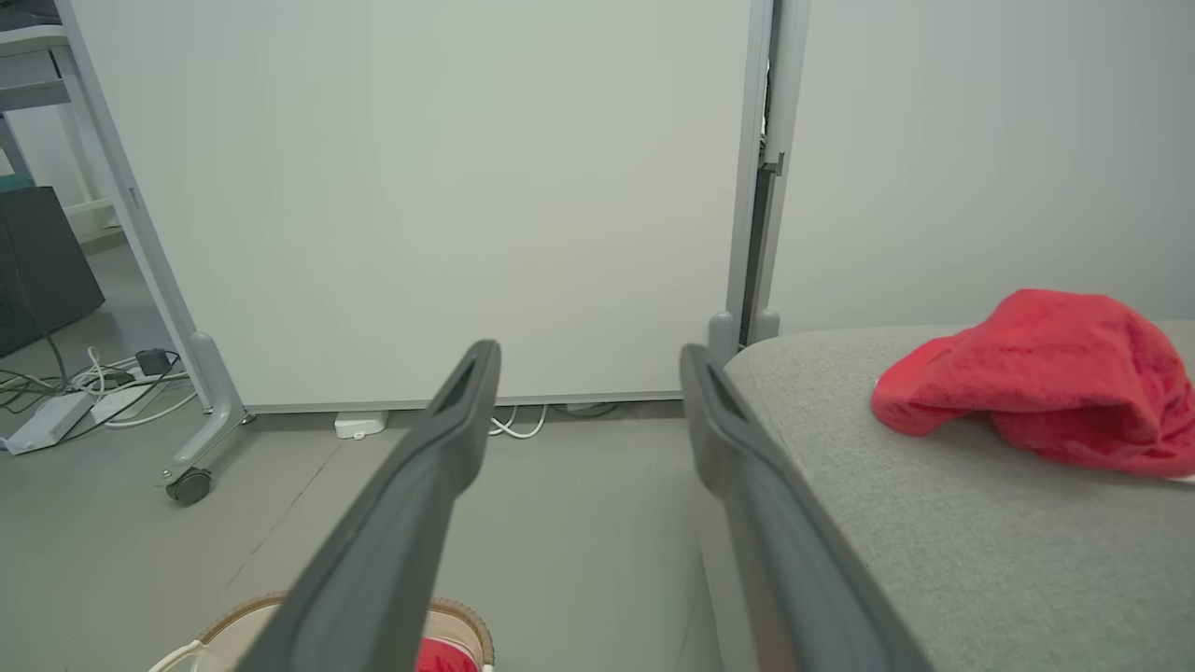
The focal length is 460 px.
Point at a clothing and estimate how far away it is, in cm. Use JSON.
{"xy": [1035, 378], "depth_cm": 24.1}
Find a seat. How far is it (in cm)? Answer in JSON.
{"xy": [896, 522], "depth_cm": 26.1}
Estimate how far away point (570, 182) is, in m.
0.70
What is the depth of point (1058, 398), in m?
0.23
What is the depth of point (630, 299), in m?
0.78
